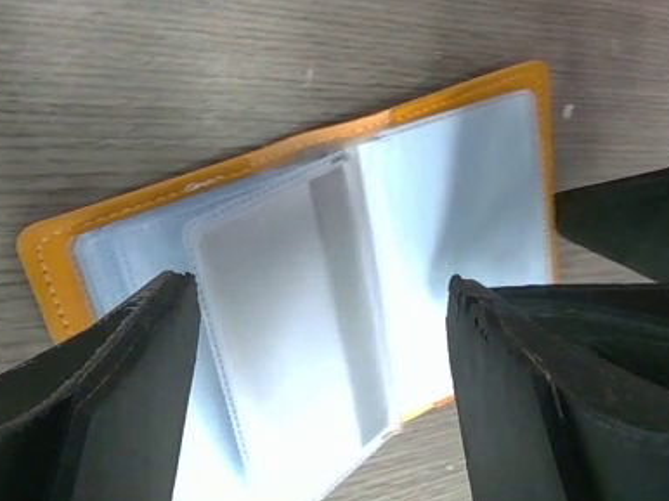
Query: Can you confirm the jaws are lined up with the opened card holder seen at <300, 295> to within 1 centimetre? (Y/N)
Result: N
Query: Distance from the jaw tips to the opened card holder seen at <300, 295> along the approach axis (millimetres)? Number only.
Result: 17
